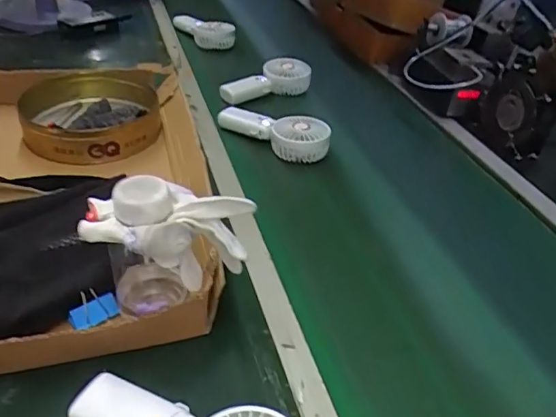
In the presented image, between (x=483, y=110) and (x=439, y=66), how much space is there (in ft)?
0.416

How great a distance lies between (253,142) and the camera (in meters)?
0.759

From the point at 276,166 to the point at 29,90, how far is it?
38.7 centimetres

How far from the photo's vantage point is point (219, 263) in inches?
17.49

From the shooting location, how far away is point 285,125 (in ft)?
2.485

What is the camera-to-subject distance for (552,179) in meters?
0.882

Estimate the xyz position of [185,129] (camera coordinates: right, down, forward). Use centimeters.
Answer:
(-14.3, -12.3, 76.4)

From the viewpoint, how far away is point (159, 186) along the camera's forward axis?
0.382 metres

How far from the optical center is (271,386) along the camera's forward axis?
0.422 meters

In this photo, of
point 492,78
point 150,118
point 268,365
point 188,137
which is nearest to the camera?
point 268,365

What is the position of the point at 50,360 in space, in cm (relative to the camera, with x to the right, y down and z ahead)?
(-18.7, 12.4, 40.6)

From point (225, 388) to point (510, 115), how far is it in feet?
2.203

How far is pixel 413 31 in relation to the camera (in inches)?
40.74

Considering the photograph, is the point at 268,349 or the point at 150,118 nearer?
the point at 268,349

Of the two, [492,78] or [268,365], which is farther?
[492,78]

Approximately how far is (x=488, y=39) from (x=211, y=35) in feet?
2.156

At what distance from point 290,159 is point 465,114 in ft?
1.190

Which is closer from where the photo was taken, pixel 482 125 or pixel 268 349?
pixel 268 349

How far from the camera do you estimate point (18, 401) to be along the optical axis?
0.394m

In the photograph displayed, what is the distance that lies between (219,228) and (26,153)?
36.8cm

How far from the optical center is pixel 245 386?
427 mm

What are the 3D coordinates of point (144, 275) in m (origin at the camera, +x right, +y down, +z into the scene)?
(-0.122, 0.062, 0.453)

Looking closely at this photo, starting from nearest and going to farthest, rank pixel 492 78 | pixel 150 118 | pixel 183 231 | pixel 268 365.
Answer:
pixel 183 231
pixel 268 365
pixel 150 118
pixel 492 78
